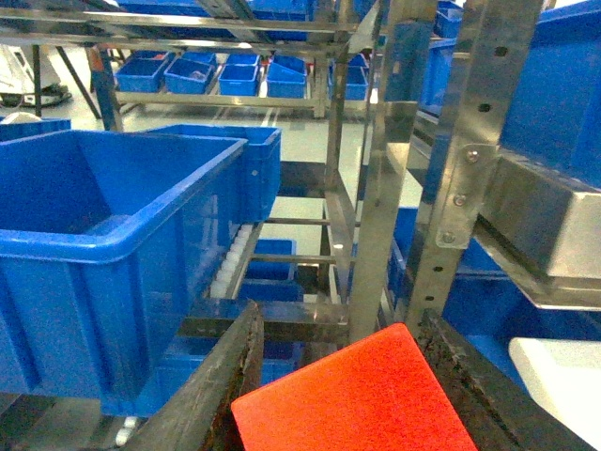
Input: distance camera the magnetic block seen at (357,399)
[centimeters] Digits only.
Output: 6.5
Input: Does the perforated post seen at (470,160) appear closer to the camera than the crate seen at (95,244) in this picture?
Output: No
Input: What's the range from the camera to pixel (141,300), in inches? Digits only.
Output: 12.8
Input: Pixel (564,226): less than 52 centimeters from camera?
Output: Yes
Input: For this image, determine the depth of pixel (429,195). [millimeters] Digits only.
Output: 433
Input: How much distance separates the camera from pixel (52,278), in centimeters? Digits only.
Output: 28.0
